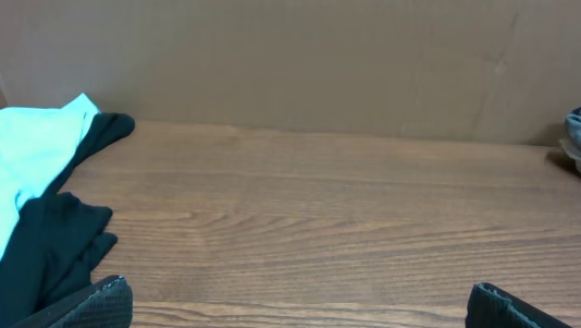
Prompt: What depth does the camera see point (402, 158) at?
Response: 55.9 centimeters

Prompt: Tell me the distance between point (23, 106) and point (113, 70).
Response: 17.2 centimeters

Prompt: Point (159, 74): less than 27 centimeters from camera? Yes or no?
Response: No

